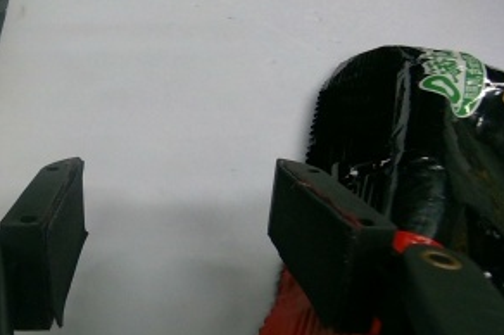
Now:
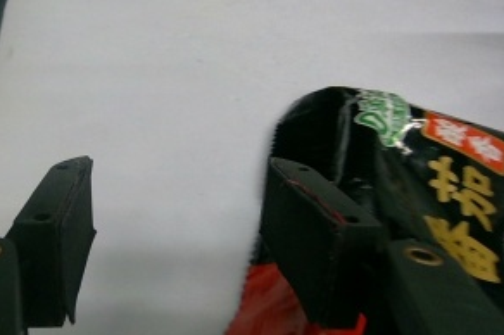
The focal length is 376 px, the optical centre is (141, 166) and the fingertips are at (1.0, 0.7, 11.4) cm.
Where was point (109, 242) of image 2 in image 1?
[129, 222]
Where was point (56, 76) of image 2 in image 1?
[71, 38]
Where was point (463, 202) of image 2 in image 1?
out of view
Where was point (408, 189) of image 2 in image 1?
[487, 169]
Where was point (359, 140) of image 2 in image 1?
[424, 110]
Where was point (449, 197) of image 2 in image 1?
out of view
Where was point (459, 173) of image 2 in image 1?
out of view
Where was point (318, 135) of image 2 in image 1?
[371, 104]
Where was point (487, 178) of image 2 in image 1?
out of view
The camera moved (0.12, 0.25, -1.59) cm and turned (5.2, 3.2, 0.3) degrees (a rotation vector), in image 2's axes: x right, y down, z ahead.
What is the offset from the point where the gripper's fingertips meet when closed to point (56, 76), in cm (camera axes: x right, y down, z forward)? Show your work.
In image 1: (71, 38)
Lens distortion: small
Without the rotation = (71, 38) rotated by (-5.2, -3.2, -0.3) degrees = (51, 74)
Shift in x = 51 - 56 = -5 px, too small to triangulate
Depth ≈ 20.5 cm
Right of the camera = (x - centre x) · depth / focal length = (56 - 141) · 20.5 / 376 = -4.6 cm
Down from the camera = (y - centre y) · depth / focal length = (76 - 166) · 20.5 / 376 = -4.9 cm
From the fingertips = (right, down, depth) - fingertips = (-4.6, -4.9, 20.5) - (1.0, 0.7, 11.4) = (-5.6, -5.6, 9.1) cm
Would the fingertips close on that exact spot? no
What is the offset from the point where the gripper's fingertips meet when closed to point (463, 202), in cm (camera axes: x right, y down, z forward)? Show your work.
In image 1: out of view, so can't triangulate
Depth ≈ 13.0 cm
Right of the camera = (x - centre x) · depth / focal length = (463 - 141) · 13.0 / 376 = 11.1 cm
Down from the camera = (y - centre y) · depth / focal length = (202 - 166) · 13.0 / 376 = 1.2 cm
From the fingertips = (right, down, depth) - fingertips = (11.1, 1.2, 13.0) - (1.0, 0.7, 11.4) = (10.1, 0.5, 1.6) cm
Would the fingertips close on that exact spot? no
